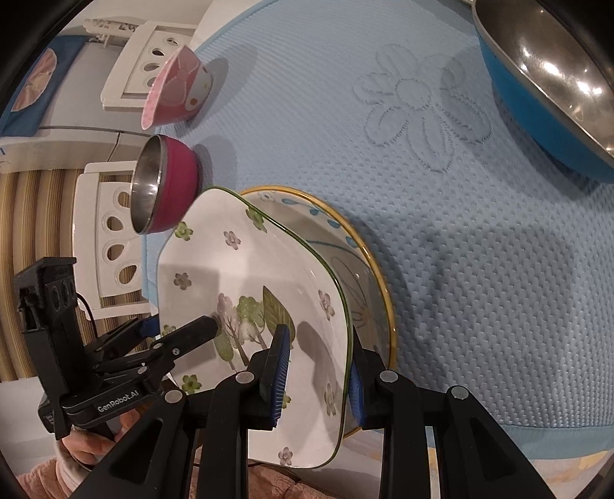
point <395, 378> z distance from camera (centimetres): 7.7
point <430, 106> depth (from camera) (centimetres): 12.7
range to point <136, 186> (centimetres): 24.8
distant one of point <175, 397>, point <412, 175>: point <412, 175>
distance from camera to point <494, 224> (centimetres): 12.0
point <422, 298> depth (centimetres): 14.4
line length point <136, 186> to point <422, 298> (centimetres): 35.8
